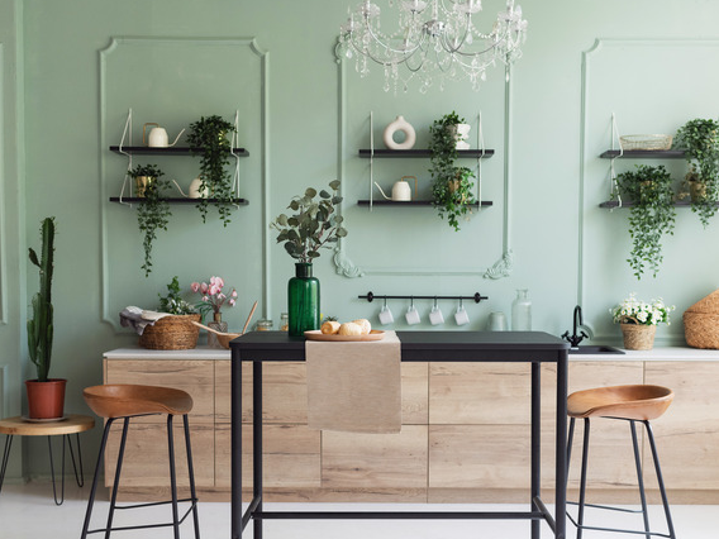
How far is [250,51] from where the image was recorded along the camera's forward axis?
14.8ft

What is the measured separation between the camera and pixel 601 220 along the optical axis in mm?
4445

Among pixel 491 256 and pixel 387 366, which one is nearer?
pixel 387 366

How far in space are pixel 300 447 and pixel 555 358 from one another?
1.82 metres

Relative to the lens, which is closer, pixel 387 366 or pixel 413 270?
pixel 387 366

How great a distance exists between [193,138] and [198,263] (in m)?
0.75

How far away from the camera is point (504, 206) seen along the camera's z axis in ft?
14.6

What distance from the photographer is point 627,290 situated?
175 inches

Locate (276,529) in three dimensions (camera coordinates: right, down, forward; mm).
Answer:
(-413, 1300, 3723)

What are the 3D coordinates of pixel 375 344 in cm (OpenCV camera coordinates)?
(6, 27, 267)

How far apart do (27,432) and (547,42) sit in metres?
3.69

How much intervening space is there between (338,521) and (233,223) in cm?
185

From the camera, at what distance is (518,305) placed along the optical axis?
435cm

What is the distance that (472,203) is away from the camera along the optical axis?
4.35 meters

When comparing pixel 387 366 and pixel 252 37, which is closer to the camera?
pixel 387 366

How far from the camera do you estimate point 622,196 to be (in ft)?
14.5

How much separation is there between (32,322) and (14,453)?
0.86 meters

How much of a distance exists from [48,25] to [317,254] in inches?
106

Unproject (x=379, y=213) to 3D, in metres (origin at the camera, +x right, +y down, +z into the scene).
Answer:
(0.12, -0.34, 4.50)

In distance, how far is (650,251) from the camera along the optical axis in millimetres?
4337

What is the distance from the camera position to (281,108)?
4.50 m
